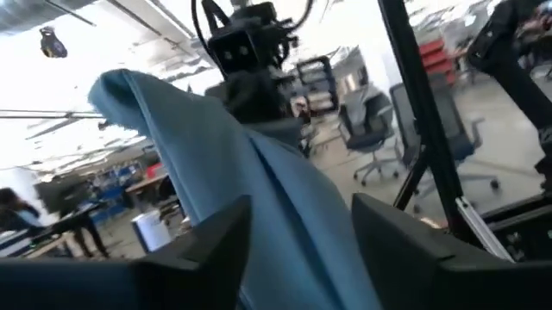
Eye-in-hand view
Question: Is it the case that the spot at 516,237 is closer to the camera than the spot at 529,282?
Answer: no

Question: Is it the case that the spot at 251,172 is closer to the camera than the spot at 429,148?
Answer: yes

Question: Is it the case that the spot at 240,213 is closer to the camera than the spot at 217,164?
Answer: yes

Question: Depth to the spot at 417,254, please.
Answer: around 2.6 inches

